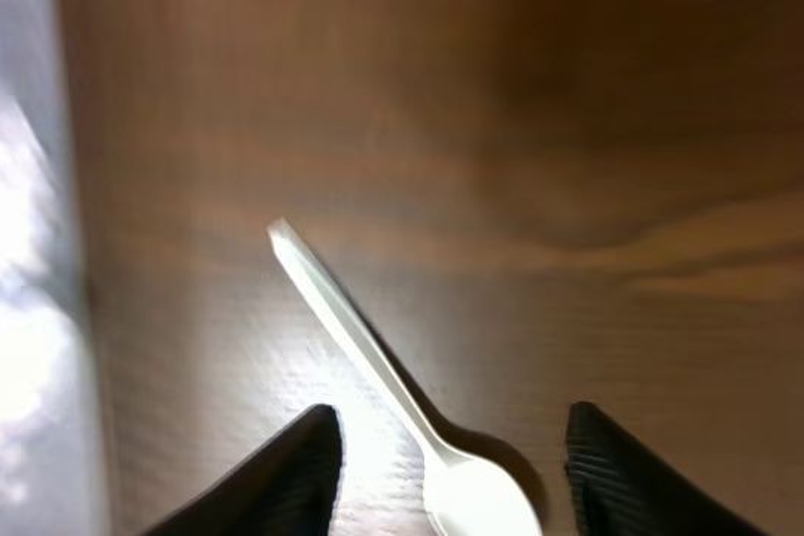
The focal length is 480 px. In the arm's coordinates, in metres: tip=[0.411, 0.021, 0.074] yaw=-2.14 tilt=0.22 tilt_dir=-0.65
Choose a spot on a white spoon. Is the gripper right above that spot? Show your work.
White spoon: at (477, 505)
Where the gripper would land: (442, 311)
Gap right in the picture ≈ 0.015 m
Gap up in the picture ≈ -0.084 m
Picture right, in the arm's axes = (cos(yaw), sin(yaw)) = (cos(-2.14), sin(-2.14)) = (-0.539, -0.842)
Picture up, in the arm's axes = (-sin(yaw), cos(yaw)) = (0.842, -0.539)
Move = gap right × picture right + gap up × picture up = 0.015 × (-0.539, -0.842) + (-0.084) × (0.842, -0.539) = (-0.079, 0.033) m
Target = tip + move = (0.411, 0.021) + (-0.079, 0.033) = (0.332, 0.054) m
Distance to move = √((-0.079)² + 0.033²) = 0.086 m
Lined up (within 0.02 m)? 0.086 ≥ 0.02, so no
